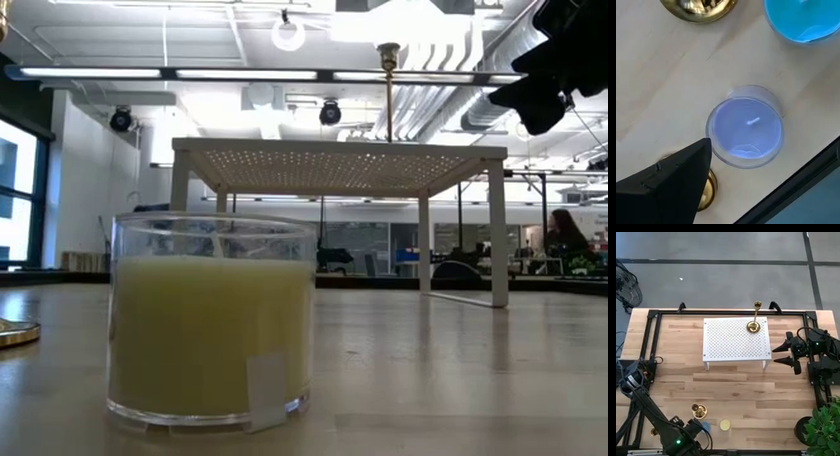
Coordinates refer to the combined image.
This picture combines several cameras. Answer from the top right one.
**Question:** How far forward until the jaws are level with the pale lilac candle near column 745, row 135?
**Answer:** 30 millimeters.

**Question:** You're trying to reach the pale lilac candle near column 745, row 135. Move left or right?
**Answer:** Left.

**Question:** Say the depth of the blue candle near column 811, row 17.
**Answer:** 112 millimeters.

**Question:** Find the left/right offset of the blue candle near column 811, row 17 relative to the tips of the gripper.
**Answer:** Right by 21 millimeters.

